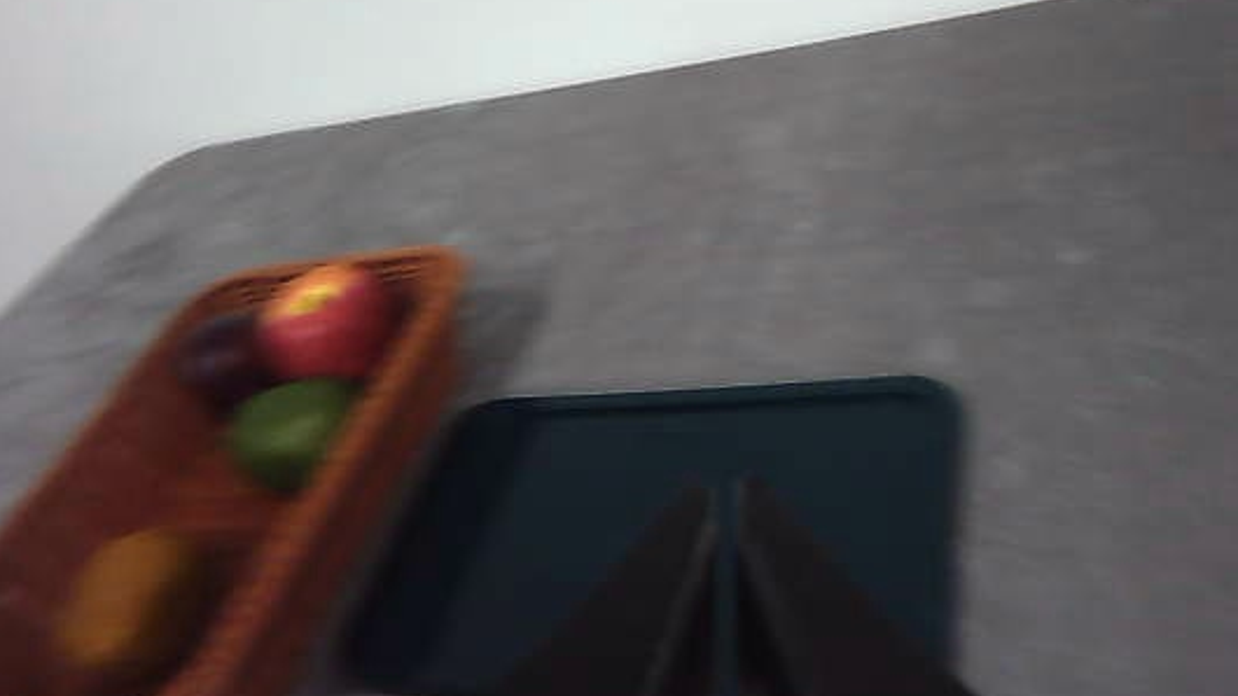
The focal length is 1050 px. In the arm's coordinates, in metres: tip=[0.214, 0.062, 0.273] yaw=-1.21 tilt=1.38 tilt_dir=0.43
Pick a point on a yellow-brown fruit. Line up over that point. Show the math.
Yellow-brown fruit: at (129, 596)
Spot straight below the gripper: below the picture
Gap right in the picture ≈ -0.336 m
Gap up in the picture ≈ 0.219 m
Picture right, in the arm's axes = (cos(yaw), sin(yaw)) = (cos(-1.21), sin(-1.21)) = (0.353, -0.936)
Picture up, in the arm's axes = (-sin(yaw), cos(yaw)) = (0.936, 0.353)
Move = gap right · picture right + gap up · picture up = -0.336 · (0.353, -0.936) + 0.219 · (0.936, 0.353) = (0.086, 0.392) m
New position = tip + move = (0.214, 0.062) + (0.086, 0.392) = (0.300, 0.454) m
Length of the move = √(0.086² + 0.392²) = 0.401 m
Already lined up (within 0.02 m)? 0.401 ≥ 0.02, so no
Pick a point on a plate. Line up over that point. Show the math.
Plate: at (842, 477)
Spot straight below the gripper: below the picture
Gap right in the picture ≈ -0.031 m
Gap up in the picture ≈ 0.243 m
Picture right, in the arm's axes = (cos(yaw), sin(yaw)) = (cos(-1.21), sin(-1.21)) = (0.353, -0.936)
Picture up, in the arm's axes = (-sin(yaw), cos(yaw)) = (0.936, 0.353)
Move = gap right · picture right + gap up · picture up = -0.031 · (0.353, -0.936) + 0.243 · (0.936, 0.353) = (0.217, 0.115) m
New position = tip + move = (0.214, 0.062) + (0.217, 0.115) = (0.431, 0.177) m
Length of the move = √(0.217² + 0.115²) = 0.246 m
Already lined up (within 0.02 m)? 0.246 ≥ 0.02, so no
